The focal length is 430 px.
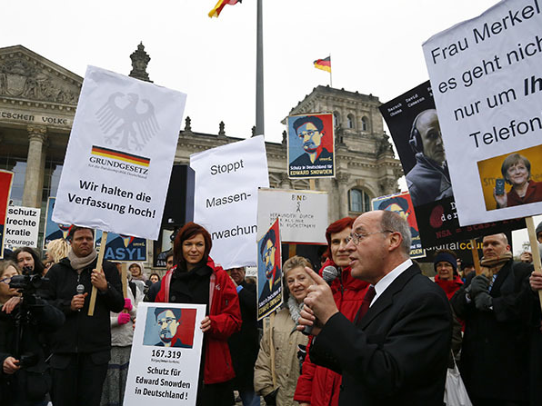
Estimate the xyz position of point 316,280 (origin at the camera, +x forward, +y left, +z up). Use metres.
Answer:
(2.17, -0.23, -0.39)

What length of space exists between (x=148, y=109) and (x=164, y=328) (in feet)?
7.96

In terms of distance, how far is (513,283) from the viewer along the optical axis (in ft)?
13.1

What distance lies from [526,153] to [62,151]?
1369 inches

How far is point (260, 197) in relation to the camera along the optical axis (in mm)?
5514

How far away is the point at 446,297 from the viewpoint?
2126 mm

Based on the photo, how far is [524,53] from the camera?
3298 millimetres

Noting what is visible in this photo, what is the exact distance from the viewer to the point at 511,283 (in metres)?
4.01

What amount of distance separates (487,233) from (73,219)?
4084 millimetres

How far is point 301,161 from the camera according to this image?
7299mm

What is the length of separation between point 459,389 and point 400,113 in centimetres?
299

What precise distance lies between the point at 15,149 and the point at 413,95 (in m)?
34.1

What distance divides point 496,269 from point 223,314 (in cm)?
276

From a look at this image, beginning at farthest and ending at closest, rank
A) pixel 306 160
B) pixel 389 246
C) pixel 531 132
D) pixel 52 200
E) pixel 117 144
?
1. pixel 52 200
2. pixel 306 160
3. pixel 117 144
4. pixel 531 132
5. pixel 389 246

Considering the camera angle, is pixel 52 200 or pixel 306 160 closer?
pixel 306 160

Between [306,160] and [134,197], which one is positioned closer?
[134,197]

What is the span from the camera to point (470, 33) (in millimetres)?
3618

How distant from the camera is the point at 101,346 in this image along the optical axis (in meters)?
4.15

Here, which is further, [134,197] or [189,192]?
[189,192]

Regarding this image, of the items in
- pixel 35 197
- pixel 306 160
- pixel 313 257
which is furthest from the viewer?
pixel 35 197

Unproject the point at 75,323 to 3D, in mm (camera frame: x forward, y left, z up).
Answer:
(4128, 1903, -1174)

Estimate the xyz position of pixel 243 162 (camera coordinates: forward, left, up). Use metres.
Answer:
(6.17, 0.40, 0.59)

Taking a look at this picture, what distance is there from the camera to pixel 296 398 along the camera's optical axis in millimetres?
3234
